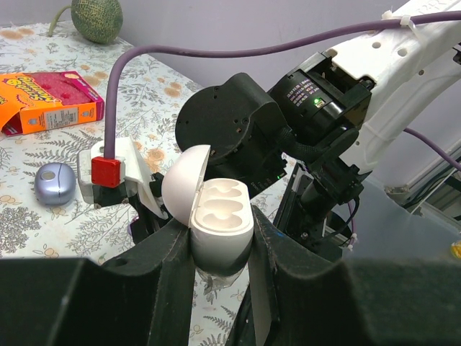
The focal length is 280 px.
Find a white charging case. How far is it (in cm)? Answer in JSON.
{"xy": [215, 205], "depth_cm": 11.4}
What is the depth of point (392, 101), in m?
0.373
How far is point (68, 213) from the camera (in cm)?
36.8
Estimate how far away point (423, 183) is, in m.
0.700
